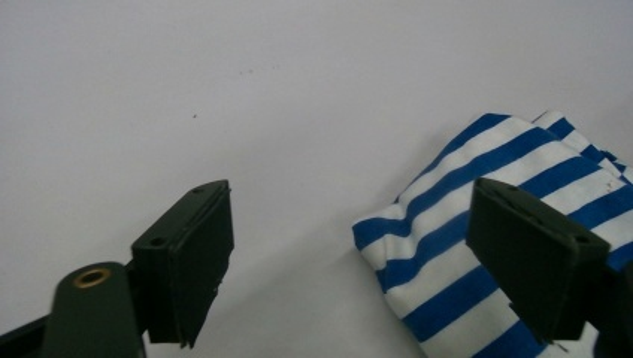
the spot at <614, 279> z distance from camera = 6.0 centimeters.
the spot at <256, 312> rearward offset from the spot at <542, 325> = 5.4 centimeters.
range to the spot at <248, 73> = 20.5 centimeters.
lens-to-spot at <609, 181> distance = 12.2 centimeters.
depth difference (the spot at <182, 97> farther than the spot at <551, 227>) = 12.0 centimeters.
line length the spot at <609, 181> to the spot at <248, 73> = 18.8 centimeters.
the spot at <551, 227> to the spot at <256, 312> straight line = 9.9 centimeters.
